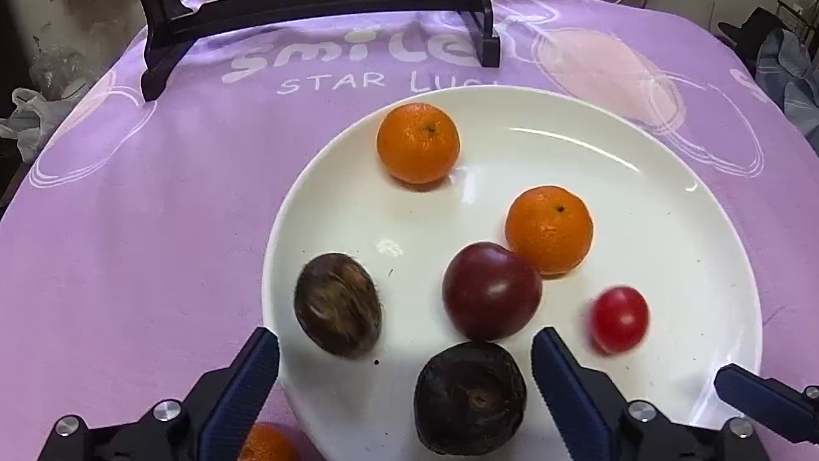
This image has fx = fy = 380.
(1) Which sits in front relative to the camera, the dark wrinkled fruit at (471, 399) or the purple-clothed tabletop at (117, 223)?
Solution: Should be the dark wrinkled fruit.
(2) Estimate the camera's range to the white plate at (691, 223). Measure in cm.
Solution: The white plate at (691, 223) sits about 18.9 centimetres away.
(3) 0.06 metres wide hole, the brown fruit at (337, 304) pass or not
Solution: yes
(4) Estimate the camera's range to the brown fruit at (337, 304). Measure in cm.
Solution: Estimated at 15.0 centimetres.
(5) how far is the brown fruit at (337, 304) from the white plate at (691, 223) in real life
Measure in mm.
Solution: About 211 millimetres, straight-line.
